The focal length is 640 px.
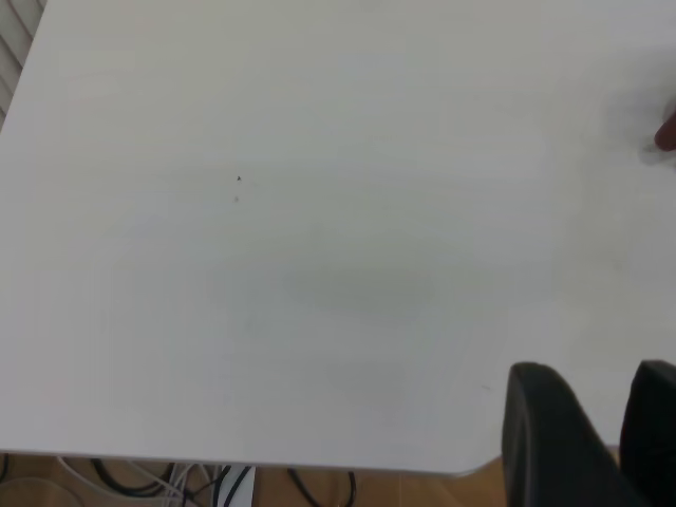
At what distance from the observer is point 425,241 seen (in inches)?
20.33

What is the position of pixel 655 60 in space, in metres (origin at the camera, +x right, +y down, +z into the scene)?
(0.287, -0.186, 0.604)

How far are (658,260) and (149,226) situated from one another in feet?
1.319

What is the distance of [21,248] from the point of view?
20.30 inches

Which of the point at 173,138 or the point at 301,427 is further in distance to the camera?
the point at 173,138

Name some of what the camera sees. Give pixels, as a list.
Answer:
- wood-coloured floor [370, 488]

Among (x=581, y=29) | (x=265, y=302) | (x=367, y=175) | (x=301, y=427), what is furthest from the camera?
(x=581, y=29)

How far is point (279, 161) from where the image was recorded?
554mm

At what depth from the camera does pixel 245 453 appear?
441 millimetres

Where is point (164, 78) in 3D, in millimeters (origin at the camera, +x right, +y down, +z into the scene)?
(-166, -168, 597)

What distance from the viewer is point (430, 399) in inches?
17.99

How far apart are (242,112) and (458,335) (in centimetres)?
27.6

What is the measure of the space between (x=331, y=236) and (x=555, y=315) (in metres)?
0.182

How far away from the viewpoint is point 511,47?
614 mm

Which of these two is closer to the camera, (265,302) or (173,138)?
(265,302)

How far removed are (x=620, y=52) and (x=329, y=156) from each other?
295 mm

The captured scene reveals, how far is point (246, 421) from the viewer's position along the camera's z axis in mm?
451

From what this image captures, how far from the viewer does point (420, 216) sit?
0.528 m
